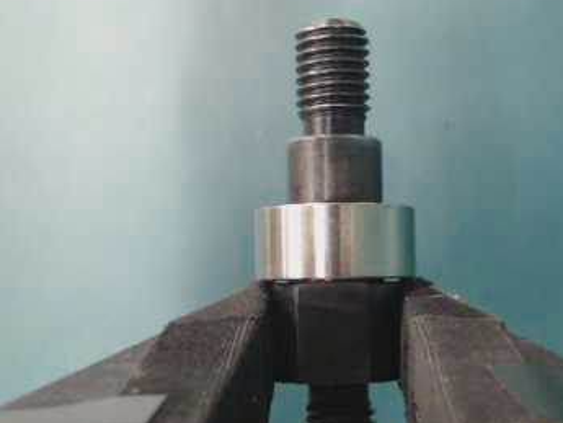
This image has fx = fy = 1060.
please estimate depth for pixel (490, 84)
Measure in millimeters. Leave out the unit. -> 231
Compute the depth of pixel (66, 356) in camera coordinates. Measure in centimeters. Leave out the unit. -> 22.5
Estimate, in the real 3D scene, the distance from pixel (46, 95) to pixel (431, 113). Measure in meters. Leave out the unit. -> 0.087
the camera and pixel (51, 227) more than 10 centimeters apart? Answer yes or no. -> yes
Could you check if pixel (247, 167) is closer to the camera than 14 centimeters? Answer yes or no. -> no
